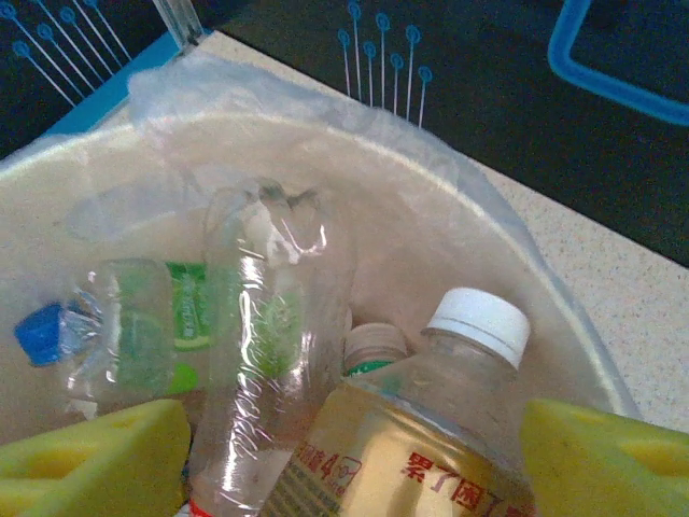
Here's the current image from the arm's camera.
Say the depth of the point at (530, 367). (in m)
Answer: 0.134 metres
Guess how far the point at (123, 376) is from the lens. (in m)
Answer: 0.159 metres
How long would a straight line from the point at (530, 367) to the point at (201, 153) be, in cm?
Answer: 13.9 centimetres
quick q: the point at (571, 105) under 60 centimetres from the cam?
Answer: yes
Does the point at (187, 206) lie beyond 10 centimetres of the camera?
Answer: yes
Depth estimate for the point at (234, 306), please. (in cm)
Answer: 15.2 centimetres
